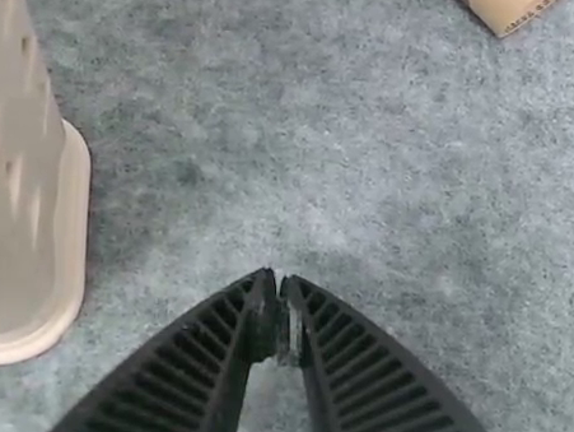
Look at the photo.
1. Of the surface at (x=545, y=64) and the surface at (x=176, y=193), which one is farther from the camera?
The surface at (x=545, y=64)
2. Please report the distance between the lens and the surface at (x=112, y=142). Use cm.
18.3 centimetres
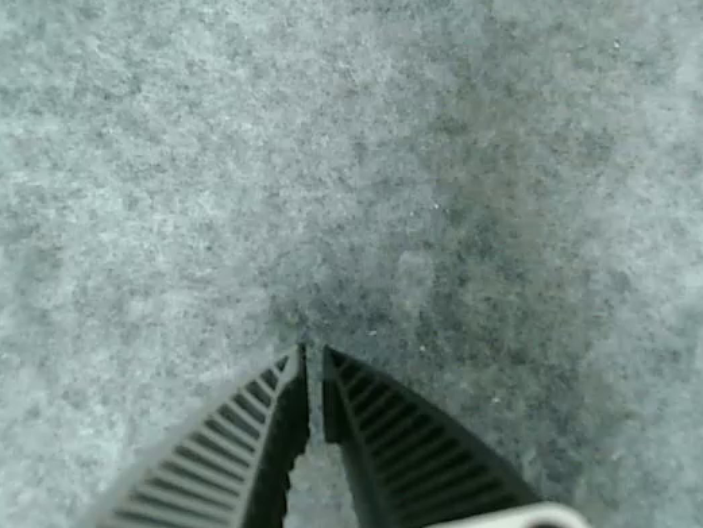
3. Please report the distance between the lens and the surface at (x=644, y=399). Use cm.
15.6 centimetres
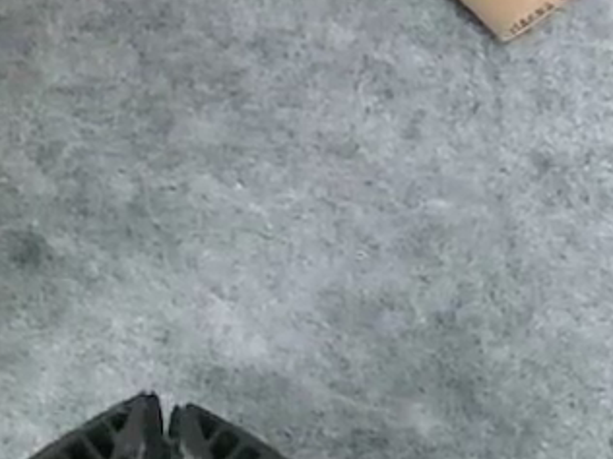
4. Please report the distance between the lens and the surface at (x=208, y=22). Use cm.
21.4 centimetres
